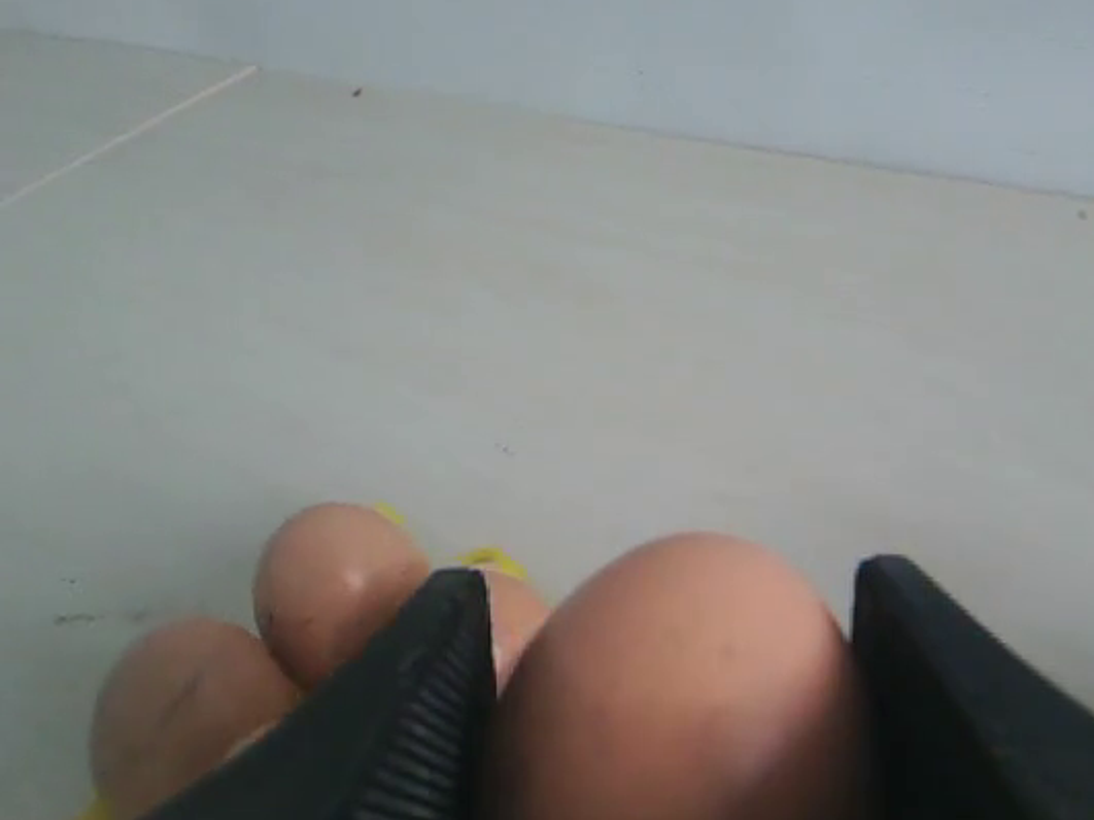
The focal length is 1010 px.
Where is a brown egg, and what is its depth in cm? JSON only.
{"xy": [680, 736], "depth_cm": 8.9}
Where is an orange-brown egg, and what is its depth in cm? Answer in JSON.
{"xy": [520, 610], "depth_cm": 22.6}
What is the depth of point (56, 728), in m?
0.306
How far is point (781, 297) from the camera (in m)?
0.412
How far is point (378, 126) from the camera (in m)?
0.608
